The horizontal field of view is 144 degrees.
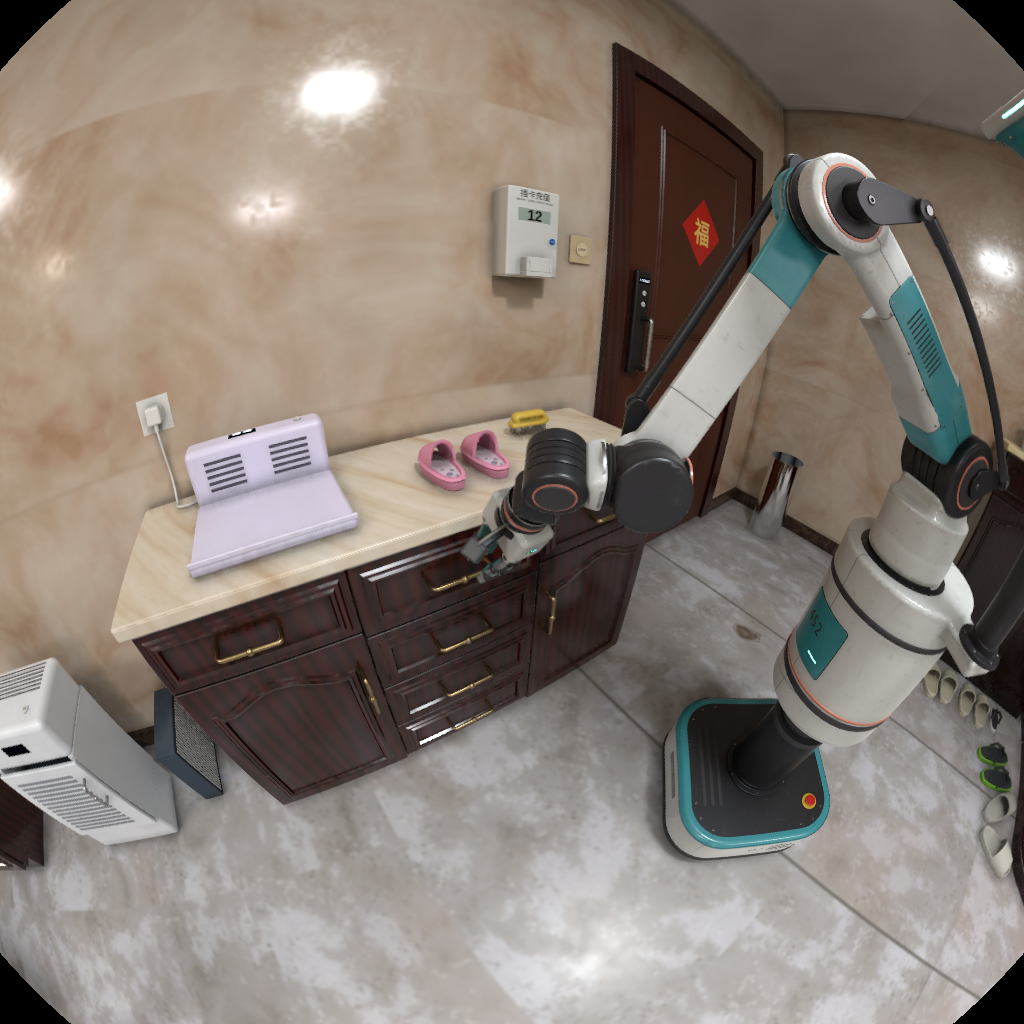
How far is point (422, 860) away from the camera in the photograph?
75.9 cm

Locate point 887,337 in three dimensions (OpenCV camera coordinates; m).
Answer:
(0.420, -0.195, 0.287)

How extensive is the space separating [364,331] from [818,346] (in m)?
2.27

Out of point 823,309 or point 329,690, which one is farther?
point 823,309

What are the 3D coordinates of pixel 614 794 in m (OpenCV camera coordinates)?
(0.291, 0.803, 0.940)

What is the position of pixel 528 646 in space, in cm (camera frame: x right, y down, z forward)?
(4.2, 34.6, 100.9)

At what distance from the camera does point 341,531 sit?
2.046 ft

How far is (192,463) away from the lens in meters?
0.61

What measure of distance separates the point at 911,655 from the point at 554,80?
1.53 meters

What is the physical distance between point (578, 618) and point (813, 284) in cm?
219.1

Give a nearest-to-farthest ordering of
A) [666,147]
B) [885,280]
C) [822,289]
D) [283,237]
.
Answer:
1. [885,280]
2. [283,237]
3. [666,147]
4. [822,289]

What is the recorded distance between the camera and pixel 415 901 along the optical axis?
655 millimetres

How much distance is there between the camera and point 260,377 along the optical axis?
0.73 metres

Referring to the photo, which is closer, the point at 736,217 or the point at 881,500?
the point at 736,217

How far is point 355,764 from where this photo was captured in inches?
33.20

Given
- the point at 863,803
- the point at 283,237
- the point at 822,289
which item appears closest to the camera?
the point at 283,237

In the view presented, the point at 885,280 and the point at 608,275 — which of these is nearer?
the point at 885,280

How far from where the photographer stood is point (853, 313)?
1.43 metres

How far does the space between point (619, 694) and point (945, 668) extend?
182.0cm

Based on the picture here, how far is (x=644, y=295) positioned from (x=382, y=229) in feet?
2.91

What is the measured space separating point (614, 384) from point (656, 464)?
1047 millimetres

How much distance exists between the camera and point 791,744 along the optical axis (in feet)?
2.06

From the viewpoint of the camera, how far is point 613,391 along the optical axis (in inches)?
52.63
